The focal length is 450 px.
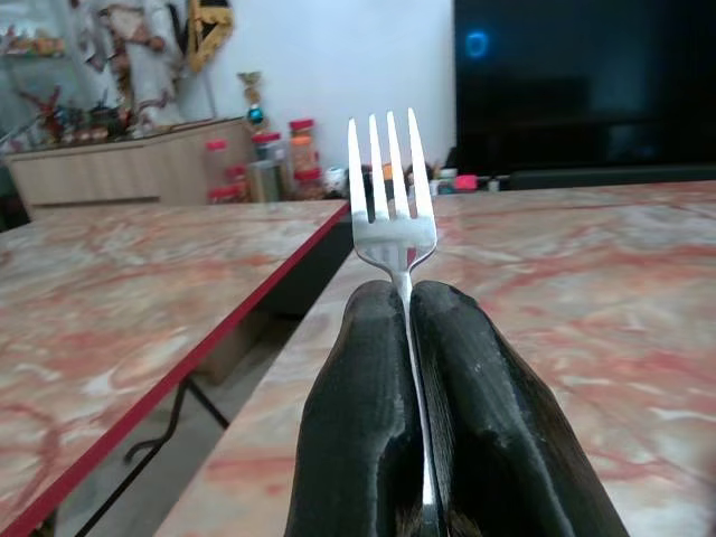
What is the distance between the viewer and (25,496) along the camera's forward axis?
326 millimetres

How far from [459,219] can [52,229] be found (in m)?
0.98

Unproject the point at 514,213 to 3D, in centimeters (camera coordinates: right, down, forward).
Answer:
(29.4, -8.7, 81.8)

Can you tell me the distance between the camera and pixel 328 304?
0.54 meters

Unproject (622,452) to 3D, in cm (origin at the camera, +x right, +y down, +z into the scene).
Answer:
(17.8, 12.7, 29.2)

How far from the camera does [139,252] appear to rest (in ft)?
2.80

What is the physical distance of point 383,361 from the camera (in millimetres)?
68

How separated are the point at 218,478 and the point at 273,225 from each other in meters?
0.64

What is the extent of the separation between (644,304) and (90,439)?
21.17 inches

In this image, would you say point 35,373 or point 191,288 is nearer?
point 35,373

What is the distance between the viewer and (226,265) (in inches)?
28.45

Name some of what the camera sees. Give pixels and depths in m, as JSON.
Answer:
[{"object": "fork", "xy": [395, 233], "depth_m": 0.124}]

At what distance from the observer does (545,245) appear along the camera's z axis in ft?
2.09

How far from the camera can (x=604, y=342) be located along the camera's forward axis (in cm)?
40.6

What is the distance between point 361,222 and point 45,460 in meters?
0.38

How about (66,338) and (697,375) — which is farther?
(66,338)

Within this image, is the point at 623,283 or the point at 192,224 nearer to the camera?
the point at 623,283

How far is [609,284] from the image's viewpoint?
506mm
